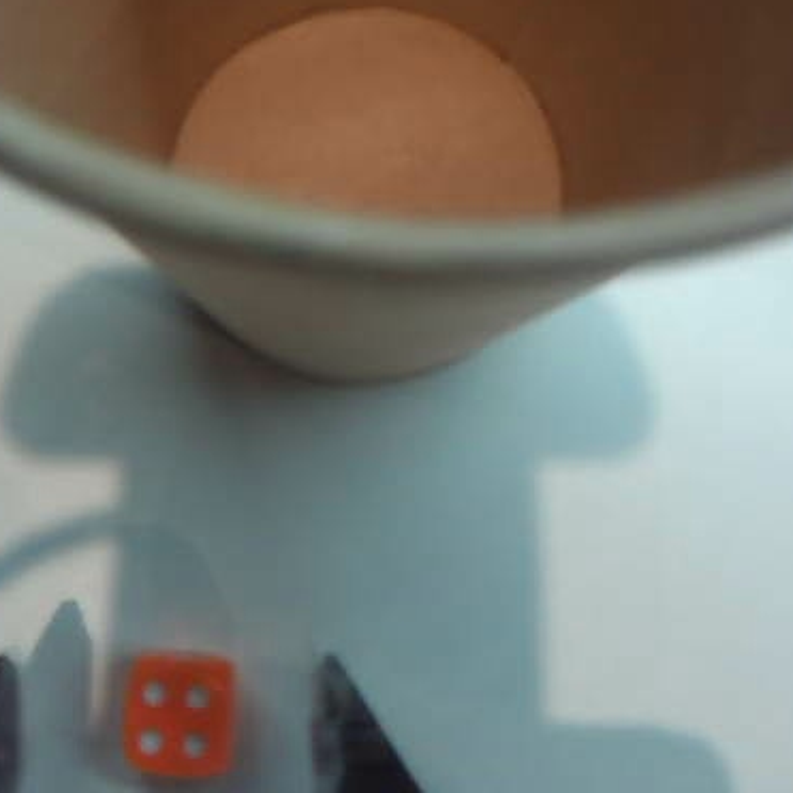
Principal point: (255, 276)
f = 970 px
Q: From the gripper's fingertips, what is the position of the paper cup, in metres? Axes: x right, y down, z forward.
A: (0.013, -0.039, -0.059)
Q: The orange die's position minus the fingertip position, in camera axes x right, y down, z forward, units of metres: what is it?
A: (0.001, 0.011, 0.012)
